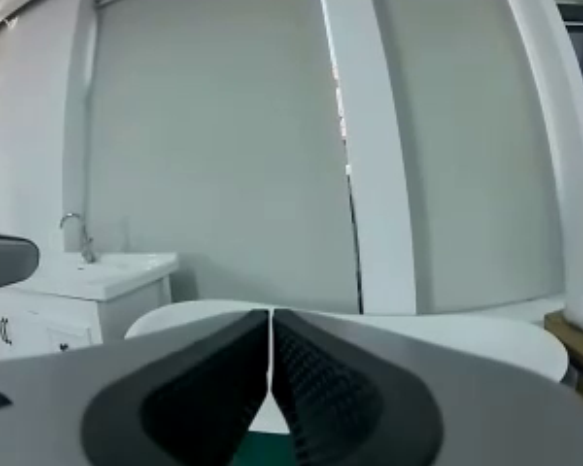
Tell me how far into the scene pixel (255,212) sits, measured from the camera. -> It's about 140 cm away.
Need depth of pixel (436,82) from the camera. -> 118 cm from the camera.
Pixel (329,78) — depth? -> I'd estimate 127 cm.
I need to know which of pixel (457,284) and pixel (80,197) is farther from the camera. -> Probably pixel (80,197).
